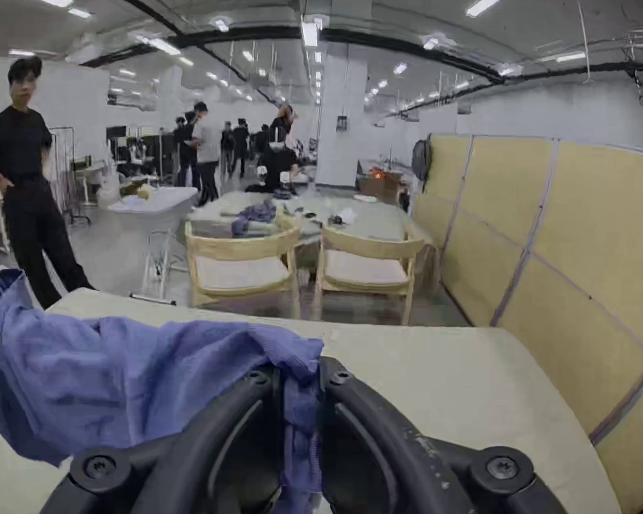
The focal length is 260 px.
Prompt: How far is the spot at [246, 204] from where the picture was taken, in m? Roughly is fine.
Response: ~2.33 m

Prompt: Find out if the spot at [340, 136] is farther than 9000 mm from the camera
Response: no

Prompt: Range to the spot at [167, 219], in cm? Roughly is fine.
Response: ~177 cm

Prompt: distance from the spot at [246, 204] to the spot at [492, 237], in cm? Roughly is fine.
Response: ~206 cm

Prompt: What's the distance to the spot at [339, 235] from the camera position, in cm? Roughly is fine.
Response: ~123 cm

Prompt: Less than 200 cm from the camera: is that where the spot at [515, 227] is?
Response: yes

